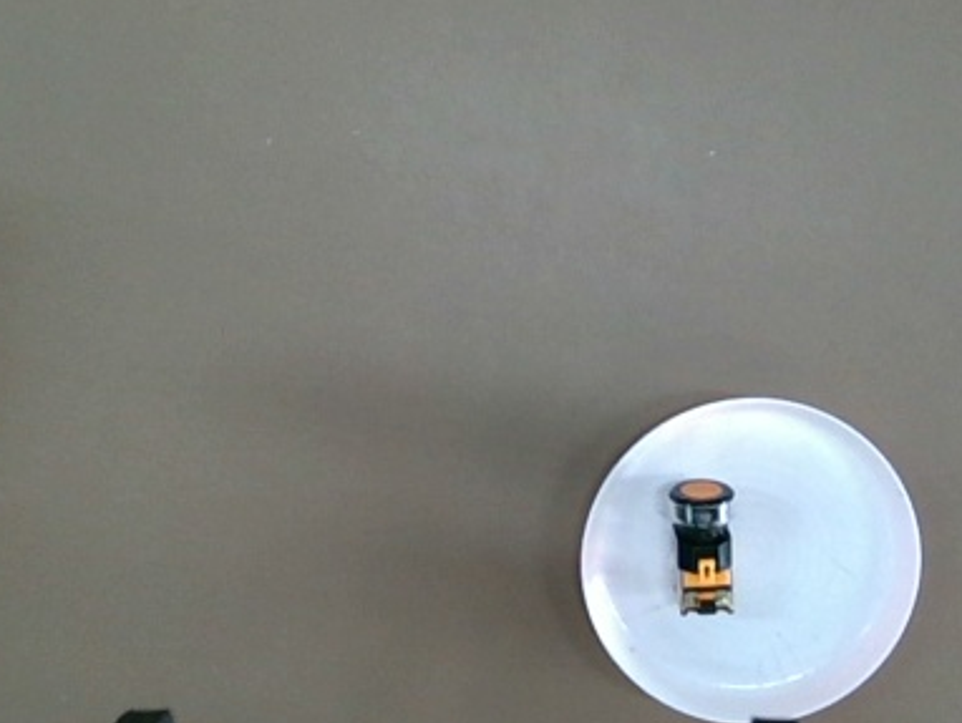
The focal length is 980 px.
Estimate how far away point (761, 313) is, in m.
0.53
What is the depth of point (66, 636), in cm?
57.0
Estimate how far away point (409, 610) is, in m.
0.56
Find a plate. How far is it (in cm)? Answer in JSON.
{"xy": [822, 515], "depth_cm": 54.2}
